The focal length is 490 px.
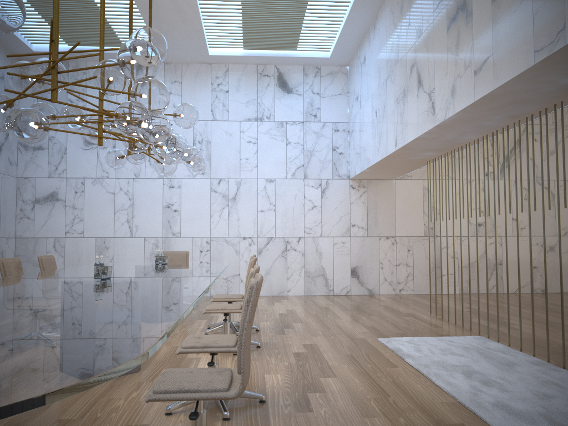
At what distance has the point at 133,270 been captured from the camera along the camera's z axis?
581 centimetres

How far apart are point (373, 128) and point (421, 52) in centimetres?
250

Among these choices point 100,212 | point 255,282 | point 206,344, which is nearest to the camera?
point 255,282

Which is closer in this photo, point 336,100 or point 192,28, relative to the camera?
point 192,28

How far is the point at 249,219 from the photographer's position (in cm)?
1050

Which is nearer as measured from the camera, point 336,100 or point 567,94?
point 567,94

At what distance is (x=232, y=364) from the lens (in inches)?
185

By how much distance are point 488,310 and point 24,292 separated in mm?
5004

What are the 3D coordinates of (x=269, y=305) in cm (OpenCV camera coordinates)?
(-26, 168, 888)

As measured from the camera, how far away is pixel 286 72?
35.2 ft

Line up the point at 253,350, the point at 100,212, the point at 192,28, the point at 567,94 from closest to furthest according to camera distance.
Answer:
the point at 567,94 → the point at 253,350 → the point at 192,28 → the point at 100,212

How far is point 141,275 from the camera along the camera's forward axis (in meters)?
4.97

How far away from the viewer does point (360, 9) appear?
814 centimetres

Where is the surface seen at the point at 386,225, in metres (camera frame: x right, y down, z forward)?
(2.24, 0.27, 10.69)

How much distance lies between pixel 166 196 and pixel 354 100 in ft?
14.6

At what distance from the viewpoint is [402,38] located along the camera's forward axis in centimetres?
697

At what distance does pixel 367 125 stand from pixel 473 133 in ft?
10.3

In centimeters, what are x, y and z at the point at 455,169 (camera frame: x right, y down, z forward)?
(240, -61, 690)

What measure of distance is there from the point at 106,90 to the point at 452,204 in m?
5.09

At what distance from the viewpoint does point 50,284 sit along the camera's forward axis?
394cm

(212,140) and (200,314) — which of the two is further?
(212,140)

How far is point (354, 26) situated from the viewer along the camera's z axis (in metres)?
8.80

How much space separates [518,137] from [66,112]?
31.5 ft
